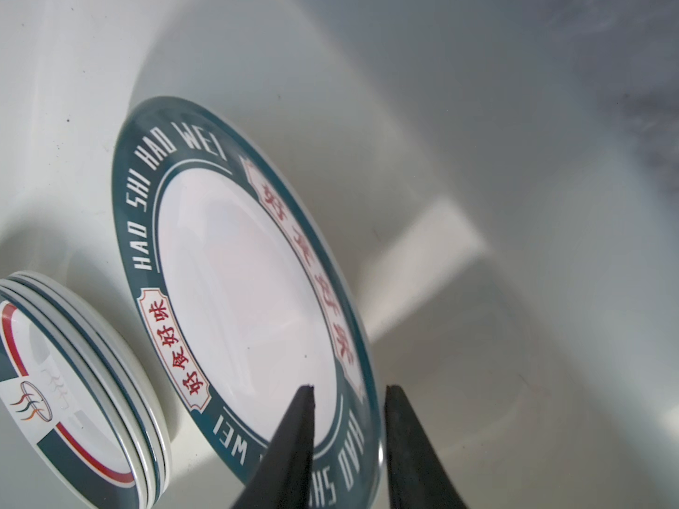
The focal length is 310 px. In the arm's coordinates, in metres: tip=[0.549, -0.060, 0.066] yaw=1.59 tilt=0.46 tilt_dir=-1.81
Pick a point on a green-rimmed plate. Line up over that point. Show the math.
Green-rimmed plate: pixel (240, 291)
Spot straight below the gripper: (353, 385)
Offset right in the picture ≈ -0.073 m
Offset up in the picture ≈ -0.003 m
Picture right, in the arm's axes = (cos(yaw), sin(yaw)) = (cos(1.59), sin(1.59)) = (-0.019, 1.000)
Picture up, in the arm's axes = (-sin(yaw), cos(yaw)) = (-1.000, -0.019)
Move = offset right · picture right + offset up · picture up = -0.073 · (-0.019, 1.000) + (-0.003) · (-1.000, -0.019) = (0.004, -0.073) m
Target = tip + move = (0.549, -0.060) + (0.004, -0.073) = (0.553, -0.133) m
Length of the move = √(0.004² + (-0.073)²) = 0.073 m
Lined up before the move (within 0.02 m)? 0.073 ≥ 0.02, so no
